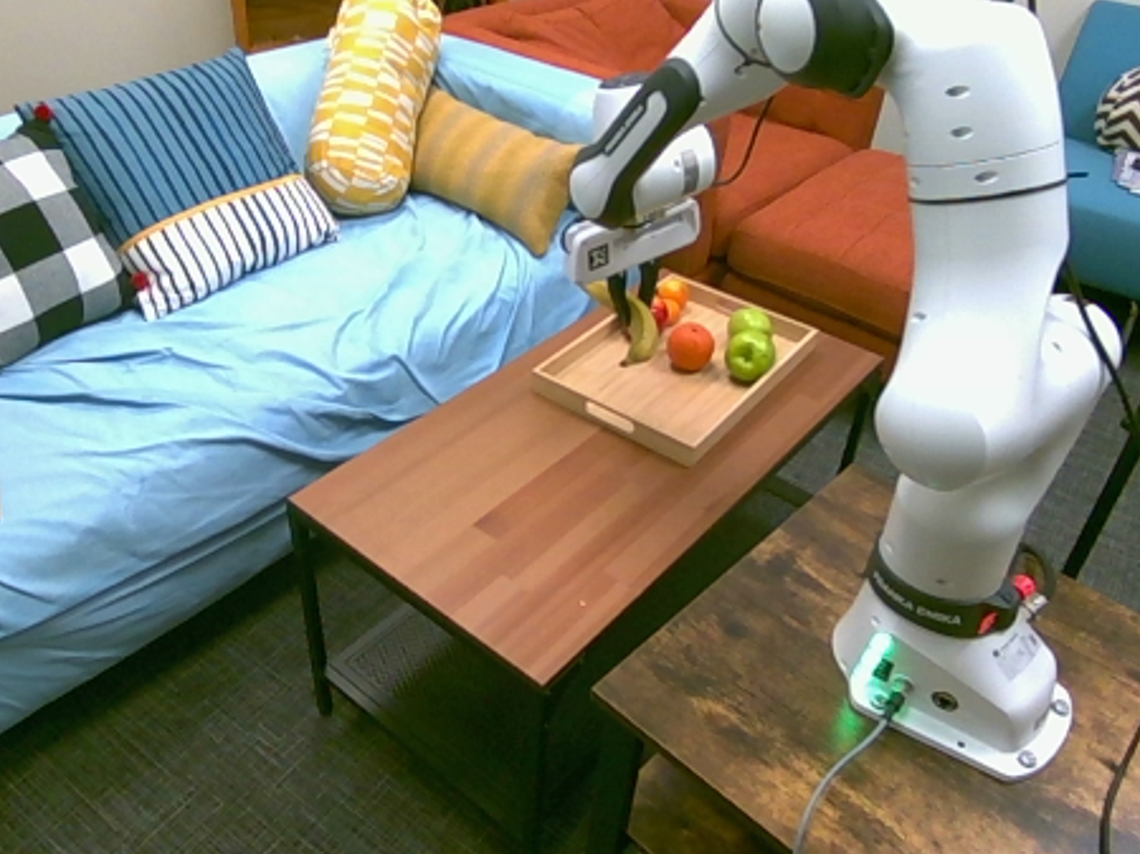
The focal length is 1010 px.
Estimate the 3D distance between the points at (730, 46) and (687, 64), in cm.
5.2
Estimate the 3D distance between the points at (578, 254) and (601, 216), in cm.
15.1
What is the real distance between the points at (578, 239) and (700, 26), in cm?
36.6
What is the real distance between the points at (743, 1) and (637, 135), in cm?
18.8
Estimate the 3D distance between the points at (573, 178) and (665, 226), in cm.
22.8
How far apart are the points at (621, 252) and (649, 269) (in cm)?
6.8
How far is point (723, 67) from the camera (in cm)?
96.4
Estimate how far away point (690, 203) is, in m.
1.332
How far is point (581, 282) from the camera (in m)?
1.324
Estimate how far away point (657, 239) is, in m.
1.348
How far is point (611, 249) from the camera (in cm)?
132.2
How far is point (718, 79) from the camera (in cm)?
97.3
